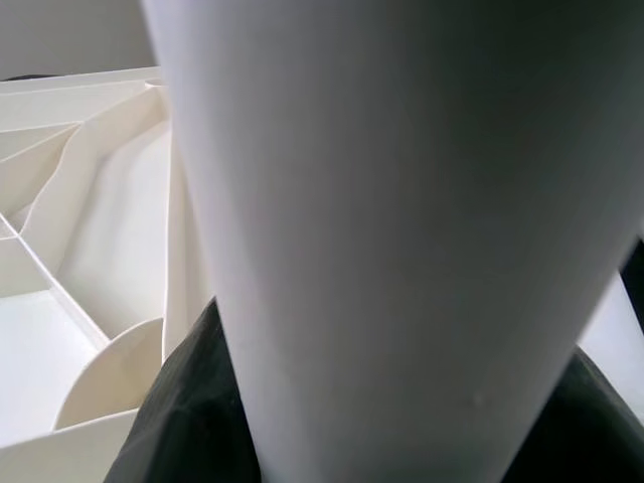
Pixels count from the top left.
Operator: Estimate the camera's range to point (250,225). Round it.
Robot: approx. 0.05 m
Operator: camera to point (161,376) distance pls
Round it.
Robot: approx. 0.06 m
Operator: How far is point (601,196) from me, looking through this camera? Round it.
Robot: approx. 0.05 m
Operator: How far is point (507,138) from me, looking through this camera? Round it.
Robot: approx. 0.04 m
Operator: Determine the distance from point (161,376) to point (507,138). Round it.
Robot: approx. 0.06 m
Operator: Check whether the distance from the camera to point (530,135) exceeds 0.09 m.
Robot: no
